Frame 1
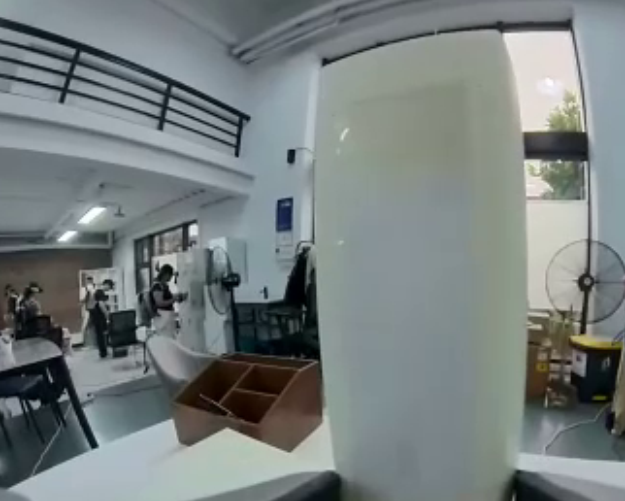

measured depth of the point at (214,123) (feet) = 15
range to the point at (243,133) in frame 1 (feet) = 17
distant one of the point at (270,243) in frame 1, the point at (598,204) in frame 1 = point at (270,243) in frame 1
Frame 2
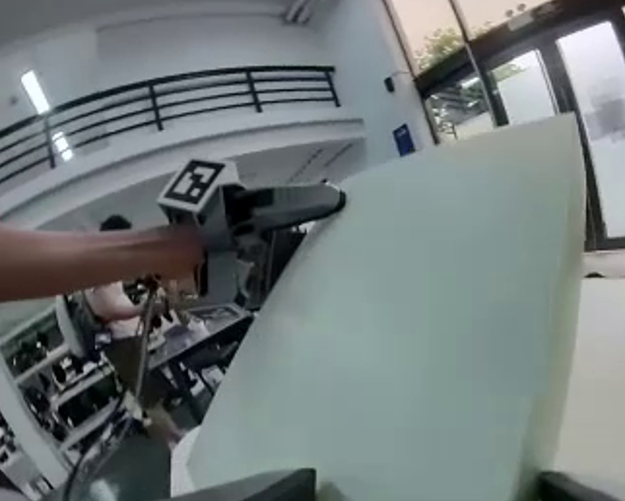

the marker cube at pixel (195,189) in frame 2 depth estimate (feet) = 1
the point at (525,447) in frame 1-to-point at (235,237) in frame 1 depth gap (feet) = 12
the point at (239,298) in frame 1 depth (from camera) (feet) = 15
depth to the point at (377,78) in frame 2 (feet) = 13
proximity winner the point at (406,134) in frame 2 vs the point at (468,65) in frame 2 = point at (468,65) in frame 2
